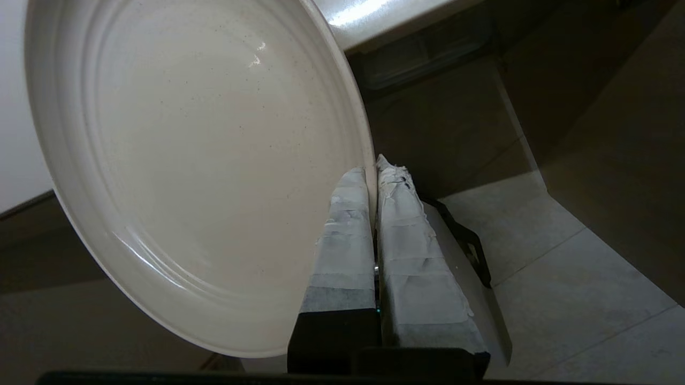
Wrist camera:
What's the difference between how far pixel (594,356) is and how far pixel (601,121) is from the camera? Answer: The depth gap between pixel (601,121) and the farther pixel (594,356) is 0.655 m.
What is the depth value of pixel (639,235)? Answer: The estimated depth of pixel (639,235) from the camera is 0.473 m.
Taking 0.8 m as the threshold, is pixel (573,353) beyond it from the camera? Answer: yes
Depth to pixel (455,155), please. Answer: The camera is separated from pixel (455,155) by 1.022 m.
